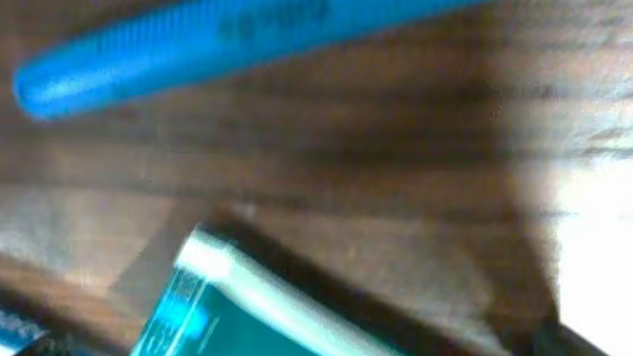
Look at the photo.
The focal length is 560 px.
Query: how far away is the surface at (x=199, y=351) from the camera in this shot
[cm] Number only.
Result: 9.8
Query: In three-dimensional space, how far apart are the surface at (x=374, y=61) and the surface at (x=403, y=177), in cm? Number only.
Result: 2.0
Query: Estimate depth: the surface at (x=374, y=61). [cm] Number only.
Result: 8.5
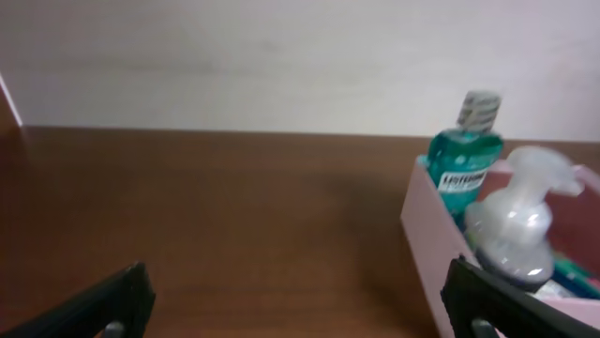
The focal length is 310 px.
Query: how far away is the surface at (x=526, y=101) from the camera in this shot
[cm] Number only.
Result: 60.5
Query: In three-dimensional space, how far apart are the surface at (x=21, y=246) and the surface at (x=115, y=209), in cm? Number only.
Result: 9.9
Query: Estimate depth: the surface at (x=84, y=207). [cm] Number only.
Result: 40.3
